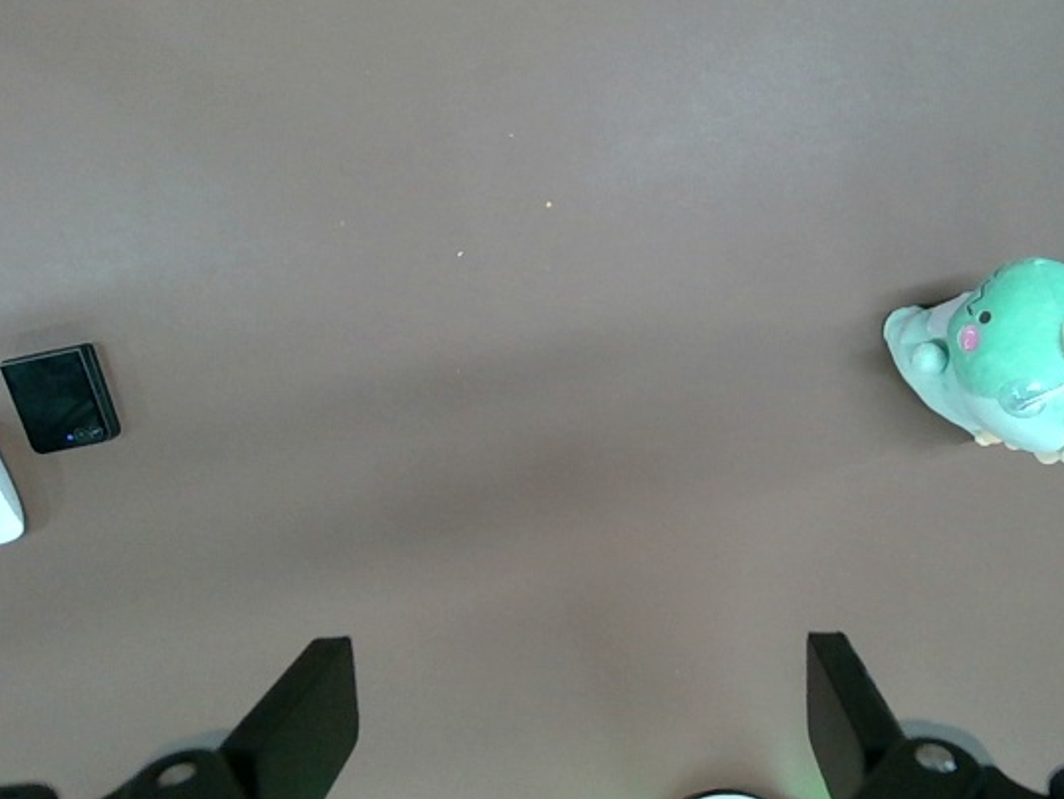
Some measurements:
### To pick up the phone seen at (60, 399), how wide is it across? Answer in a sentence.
To fit around the phone seen at (60, 399), the fingers should spread 0.078 metres.

